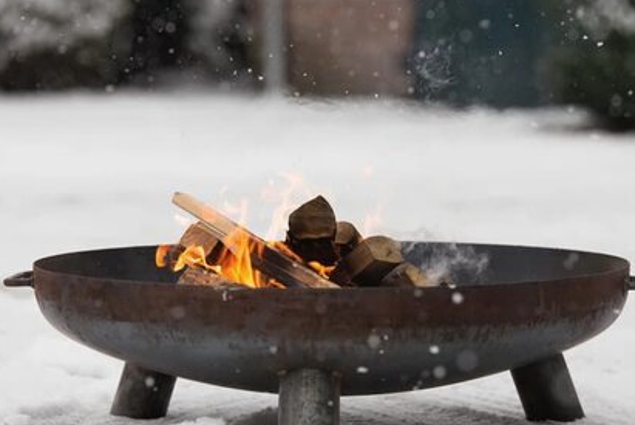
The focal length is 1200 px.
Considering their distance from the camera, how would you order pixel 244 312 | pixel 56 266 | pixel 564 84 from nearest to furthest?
pixel 244 312, pixel 56 266, pixel 564 84

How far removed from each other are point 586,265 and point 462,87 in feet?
30.5

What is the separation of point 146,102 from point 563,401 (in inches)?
410

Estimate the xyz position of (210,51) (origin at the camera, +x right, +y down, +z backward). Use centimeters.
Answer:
(-111, -167, -1259)

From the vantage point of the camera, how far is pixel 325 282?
277 cm

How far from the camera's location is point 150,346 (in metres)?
2.61

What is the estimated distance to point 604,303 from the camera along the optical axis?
2.78 m

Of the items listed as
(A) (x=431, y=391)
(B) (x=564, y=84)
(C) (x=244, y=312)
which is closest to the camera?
(C) (x=244, y=312)

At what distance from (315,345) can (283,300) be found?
121 millimetres

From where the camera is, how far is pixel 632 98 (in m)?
11.6

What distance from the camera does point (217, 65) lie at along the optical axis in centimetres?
1261

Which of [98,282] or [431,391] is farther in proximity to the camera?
[431,391]

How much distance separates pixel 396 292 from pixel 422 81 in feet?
30.7

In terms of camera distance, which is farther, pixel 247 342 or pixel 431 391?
pixel 431 391

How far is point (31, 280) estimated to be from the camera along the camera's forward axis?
10.0 feet

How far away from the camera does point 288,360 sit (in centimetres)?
252

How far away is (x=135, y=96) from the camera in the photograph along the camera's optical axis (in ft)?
42.8

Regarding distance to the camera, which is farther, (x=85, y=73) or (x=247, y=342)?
(x=85, y=73)

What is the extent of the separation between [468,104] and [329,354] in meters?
10.2

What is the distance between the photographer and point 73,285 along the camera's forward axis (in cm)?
268

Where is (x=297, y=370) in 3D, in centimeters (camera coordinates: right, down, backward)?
(-4, 34, -256)

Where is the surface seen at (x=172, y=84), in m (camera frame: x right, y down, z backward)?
(-1.51, -1.34, -12.59)

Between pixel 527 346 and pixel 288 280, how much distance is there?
56 centimetres
